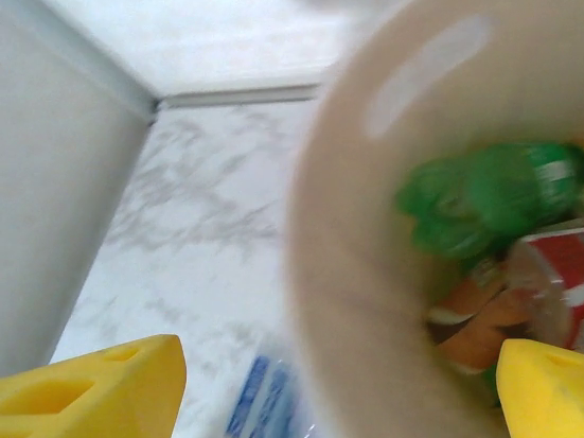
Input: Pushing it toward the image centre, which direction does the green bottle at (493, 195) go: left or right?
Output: left
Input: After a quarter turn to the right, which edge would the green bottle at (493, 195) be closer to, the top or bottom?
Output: bottom
